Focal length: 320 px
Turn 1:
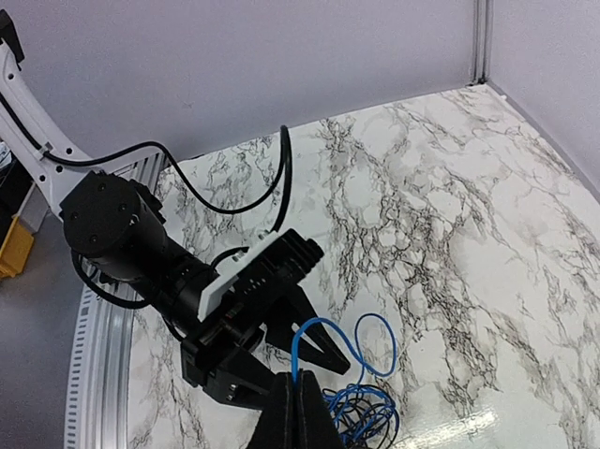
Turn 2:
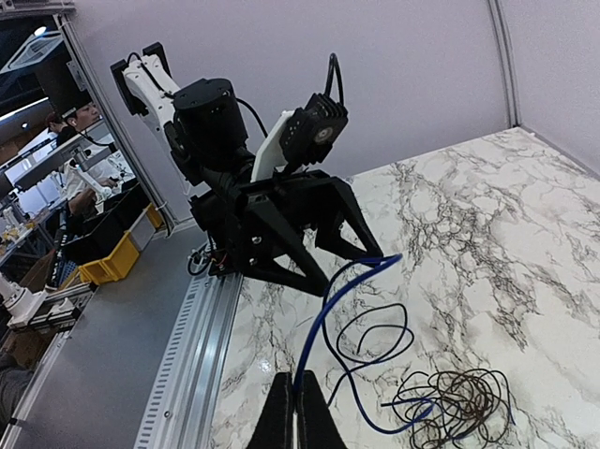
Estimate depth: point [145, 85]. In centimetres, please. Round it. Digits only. 40
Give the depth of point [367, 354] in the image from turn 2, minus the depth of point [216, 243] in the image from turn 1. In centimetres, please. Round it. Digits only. -10
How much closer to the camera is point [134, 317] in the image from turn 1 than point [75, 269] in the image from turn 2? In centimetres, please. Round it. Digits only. 94
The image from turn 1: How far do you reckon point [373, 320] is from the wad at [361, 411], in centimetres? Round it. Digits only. 10
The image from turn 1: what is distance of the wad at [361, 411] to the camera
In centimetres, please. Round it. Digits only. 27
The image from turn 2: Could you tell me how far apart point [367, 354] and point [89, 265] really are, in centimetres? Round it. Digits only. 74
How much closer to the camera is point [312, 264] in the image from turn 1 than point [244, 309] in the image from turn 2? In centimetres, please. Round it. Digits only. 35
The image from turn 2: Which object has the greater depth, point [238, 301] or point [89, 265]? point [89, 265]
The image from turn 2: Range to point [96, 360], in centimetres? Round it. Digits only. 53
